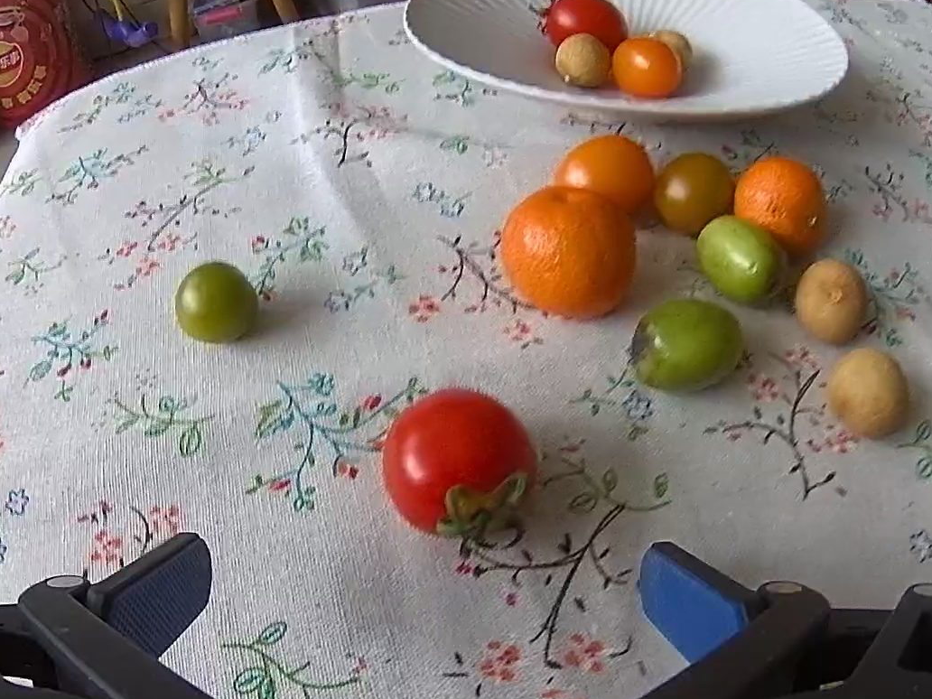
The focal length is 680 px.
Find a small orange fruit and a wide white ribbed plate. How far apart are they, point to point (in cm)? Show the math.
Small orange fruit: at (569, 245), depth: about 18.8 cm
Wide white ribbed plate: at (764, 53), depth: about 27.2 cm
Gap in the image plane: about 17.7 cm
Depth gap = 27.2 - 18.8 = 8.4 cm
Straight-line distance = sqrt(gap in the image plane^2 + depth gap^2) = sqrt(17.7^2 + 8.4^2) = 19.6 cm
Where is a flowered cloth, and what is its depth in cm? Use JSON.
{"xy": [67, 428], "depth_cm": 20.2}
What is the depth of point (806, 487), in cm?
16.7
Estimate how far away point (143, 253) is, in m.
0.254
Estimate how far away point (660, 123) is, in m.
0.278
